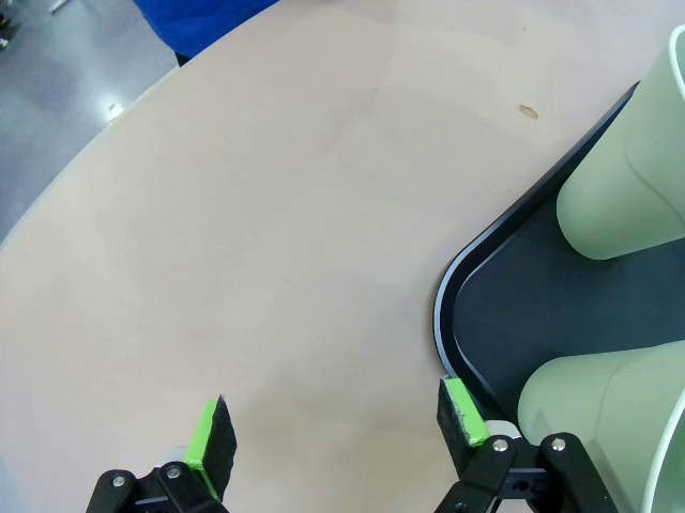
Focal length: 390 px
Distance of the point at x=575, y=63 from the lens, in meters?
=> Around 0.265 meters.
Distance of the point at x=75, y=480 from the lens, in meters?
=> Around 0.241 meters.
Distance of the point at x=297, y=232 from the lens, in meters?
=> Around 0.260 meters.
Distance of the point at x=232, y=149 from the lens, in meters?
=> Around 0.279 meters.
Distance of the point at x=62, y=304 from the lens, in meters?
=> Around 0.272 meters.
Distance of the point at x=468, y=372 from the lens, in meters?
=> Around 0.228 meters.
